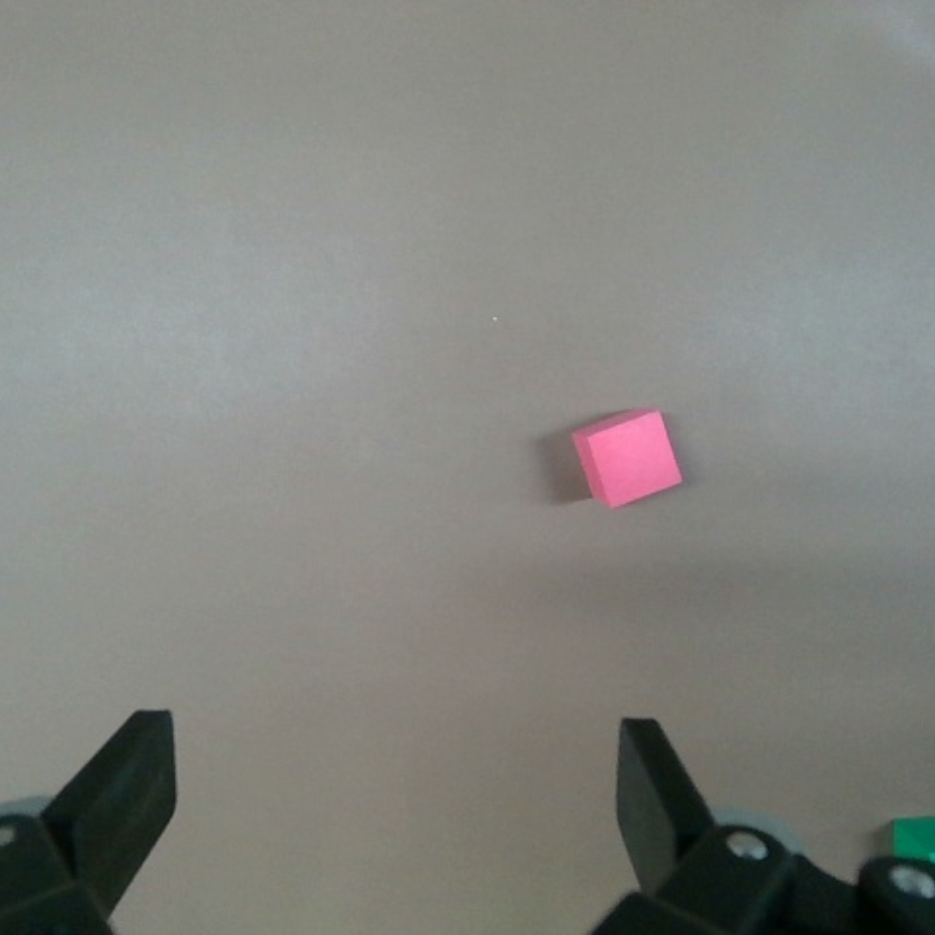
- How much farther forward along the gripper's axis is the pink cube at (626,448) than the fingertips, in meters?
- Roughly 0.417 m.
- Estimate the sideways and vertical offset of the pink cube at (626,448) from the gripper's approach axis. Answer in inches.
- The gripper should go 5.8 in right and 1.8 in up.
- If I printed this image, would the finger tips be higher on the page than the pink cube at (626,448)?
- No.
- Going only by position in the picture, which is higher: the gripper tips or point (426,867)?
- The gripper tips are higher in the picture.
